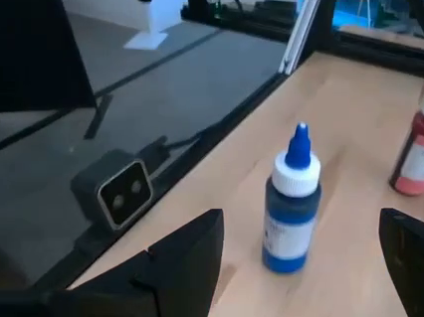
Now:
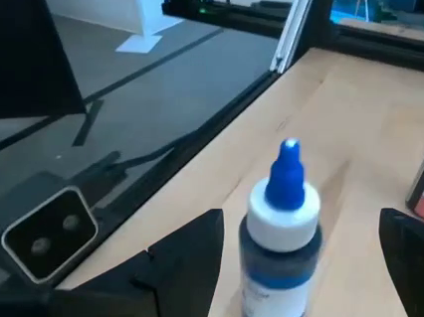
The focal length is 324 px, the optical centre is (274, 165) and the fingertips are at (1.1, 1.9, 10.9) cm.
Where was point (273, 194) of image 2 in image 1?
[290, 158]
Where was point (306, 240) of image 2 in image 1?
[310, 191]
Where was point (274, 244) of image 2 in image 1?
[289, 191]
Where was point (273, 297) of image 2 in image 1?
[287, 233]
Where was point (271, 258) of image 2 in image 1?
[286, 202]
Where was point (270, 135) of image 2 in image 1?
[280, 127]
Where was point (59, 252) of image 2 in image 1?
[129, 207]
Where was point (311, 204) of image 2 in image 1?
[314, 166]
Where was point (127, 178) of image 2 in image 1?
[169, 158]
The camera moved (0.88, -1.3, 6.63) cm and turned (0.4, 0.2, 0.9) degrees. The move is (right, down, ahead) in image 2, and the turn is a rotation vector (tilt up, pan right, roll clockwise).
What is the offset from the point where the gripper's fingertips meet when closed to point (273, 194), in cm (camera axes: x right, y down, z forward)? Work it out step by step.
In image 1: (290, 158)
Lens distortion: small
Corrected for the turn = (290, 158) rotated by (-0.4, -0.2, -0.9) degrees = (289, 160)
Parallax in y = 160 - 194 = -34 px
Pixels from centre = 160 - 165 = -5 px
Depth = (focal length * move down - pixels from centre * move ahead) / parallax = (324 * (-1.3) - (-5) * 6.63) / (-34) = (-421.2 - (-33.15)) / (-34) = -388.05 / (-34) = 11.4 cm
Right of the camera = (x - centre x) * depth / focal length = (273 - 274) * 11.4 / 324 = 0.0 cm
Down from the camera = (y - centre y) * depth / focal length = (194 - 165) * 11.4 / 324 = 1.0 cm
Offset = (right, down, depth) - fingertips = (0.0, 1.0, 11.4) - (1.1, 1.9, 10.9) = (-1.1, -0.9, 0.5) cm
Between the fingers? maybe
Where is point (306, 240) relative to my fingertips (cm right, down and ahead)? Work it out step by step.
In image 1: (310, 191)
Lens distortion: small
Corrected for the turn = (310, 191) rotated by (-0.4, -0.2, -0.9) degrees = (309, 193)
Parallax in y = 193 - 240 = -47 px
Pixels from centre = 193 - 165 = 28 px
Depth = (focal length * move down - pixels from centre * move ahead) / parallax = (324 * (-1.3) - 28 * 6.63) / (-47) = (-421.2 - 185.64) / (-47) = -606.84 / (-47) = 12.9 cm
Right of the camera = (x - centre x) * depth / focal length = (306 - 274) * 12.9 / 324 = 1.3 cm
Down from the camera = (y - centre y) * depth / focal length = (240 - 165) * 12.9 / 324 = 3.0 cm
Offset = (right, down, depth) - fingertips = (1.3, 3.0, 12.9) - (1.1, 1.9, 10.9) = (0.2, 1.1, 2.0) cm
Between the fingers? maybe
